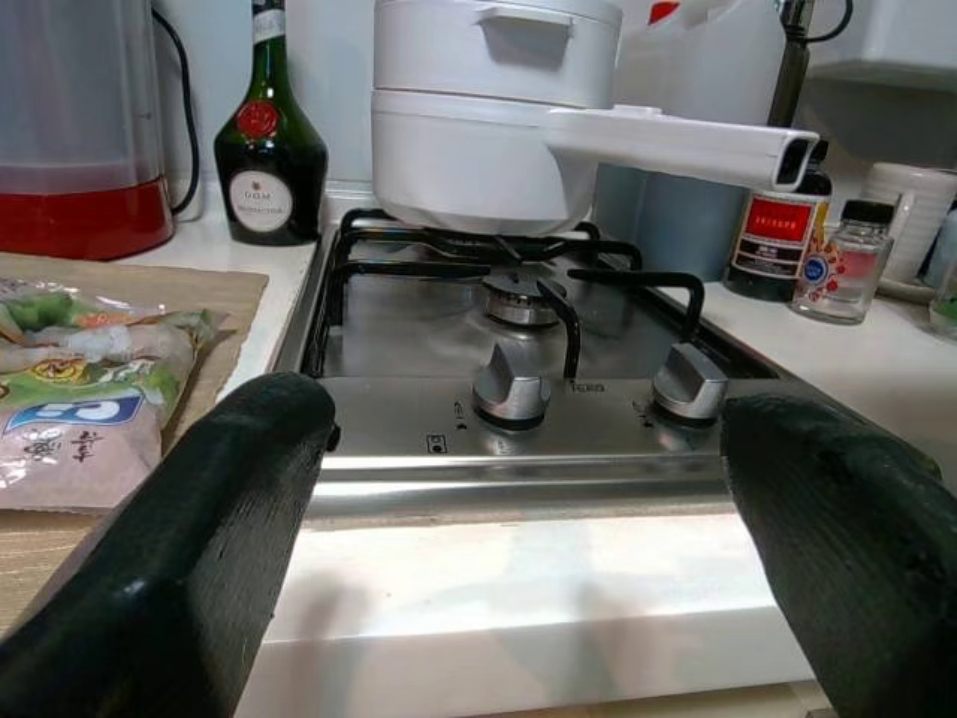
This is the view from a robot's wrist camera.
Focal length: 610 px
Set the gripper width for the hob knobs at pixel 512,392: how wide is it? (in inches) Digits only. 1.2
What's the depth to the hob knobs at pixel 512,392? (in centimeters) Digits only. 23.0
